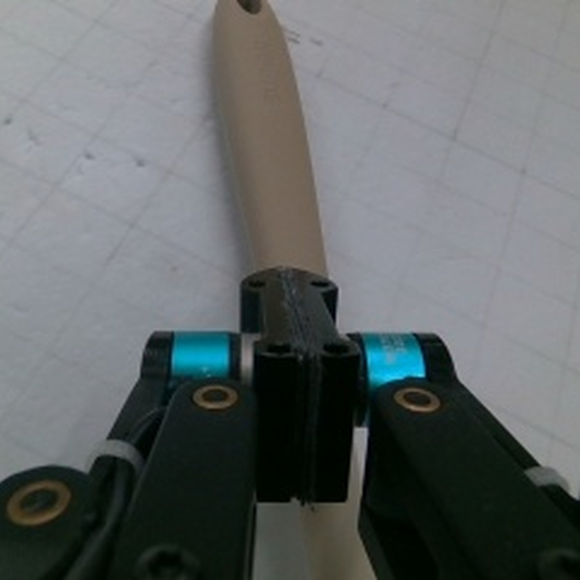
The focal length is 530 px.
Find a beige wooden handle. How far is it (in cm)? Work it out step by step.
Pixel: (259, 95)
Edges: (231, 145), (302, 131)
Apparent size = √((302 - 231)² + (145 - 131)²) = 72 px
Real size ≈ 1.8 cm
Distance = focal length · real size / apparent size = 530 · 1.8 / 72 = 13.2 cm
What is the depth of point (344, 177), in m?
0.155
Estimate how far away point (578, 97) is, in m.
0.185
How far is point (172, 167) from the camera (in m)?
0.148
